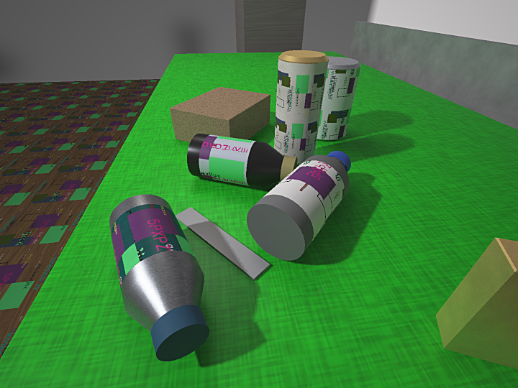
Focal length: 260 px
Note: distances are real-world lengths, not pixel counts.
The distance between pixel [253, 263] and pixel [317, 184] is 86 mm.
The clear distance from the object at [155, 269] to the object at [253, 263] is 15 mm.
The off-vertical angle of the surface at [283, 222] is 0 degrees.
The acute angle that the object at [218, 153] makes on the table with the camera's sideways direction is 17 degrees.
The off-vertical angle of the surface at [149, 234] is 88 degrees.
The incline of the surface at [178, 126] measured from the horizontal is 90 degrees.
